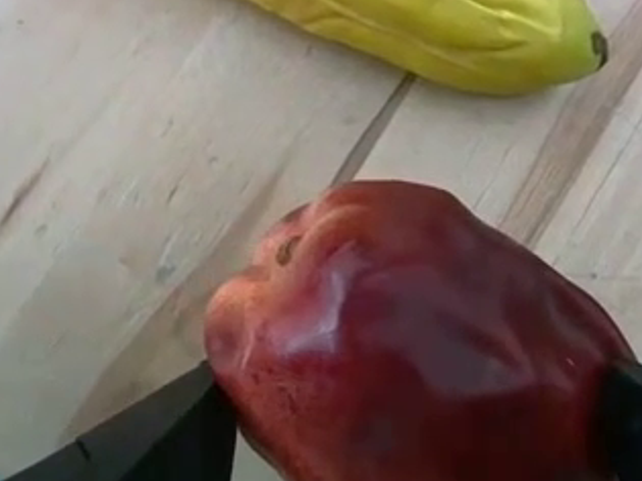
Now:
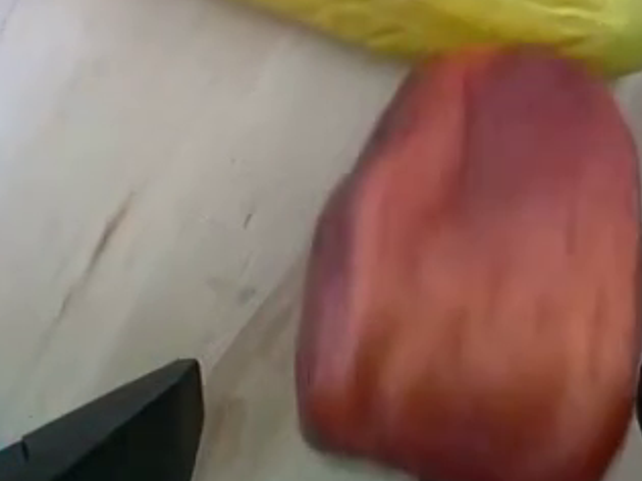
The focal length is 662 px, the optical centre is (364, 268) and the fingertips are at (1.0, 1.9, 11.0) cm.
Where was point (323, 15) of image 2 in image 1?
out of view
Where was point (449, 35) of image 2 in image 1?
[389, 26]
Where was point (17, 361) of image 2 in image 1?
out of view
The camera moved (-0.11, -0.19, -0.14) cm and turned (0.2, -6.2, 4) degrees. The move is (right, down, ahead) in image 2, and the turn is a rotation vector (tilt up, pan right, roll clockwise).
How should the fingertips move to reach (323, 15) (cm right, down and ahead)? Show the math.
Same point in image 1: out of view, so can't triangulate
Depth ≈ 13.0 cm
Right of the camera = (x − centre x) × depth ÷ focal length = (323 − 364) × 13.0 ÷ 662 = -0.8 cm
Down from the camera = (y − centre y) × depth ÷ focal length = (15 − 268) × 13.0 ÷ 662 = -5.0 cm
From the fingertips = (right, down, depth) − fingertips = (-0.8, -5.0, 13.0) − (1.0, 1.9, 11.0) = (-1.8, -6.9, 2.0) cm
Would closing now pinch that exact spot? no
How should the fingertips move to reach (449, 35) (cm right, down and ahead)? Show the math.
Same point in image 1: (389, 26)
Lens distortion: small
Without the rotation = (389, 26) rotated by (-0.2, 6.2, -4) degrees = (444, 23)
Parallax in y = 23 − 35 = -12 px
Pixels from centre = 23 − 268 = -245 px
Depth = (focal length × move down − pixels from centre × move ahead) ÷ parallax = (662 × (-0.19) − (-245) × (-0.14)) ÷ (-12) = (-125.78 − 34.3) ÷ (-12) = -160.08 ÷ (-12) = 13.3 cm
Right of the camera = (x − centre x) × depth ÷ focal length = (449 − 364) × 13.3 ÷ 662 = 1.7 cm
Down from the camera = (y − centre y) × depth ÷ focal length = (35 − 268) × 13.3 ÷ 662 = -4.7 cm
From the fingertips = (right, down, depth) − fingertips = (1.7, -4.7, 13.3) − (1.0, 1.9, 11.0) = (0.7, -6.6, 2.3) cm
Would closing now pinch that exact spot? no
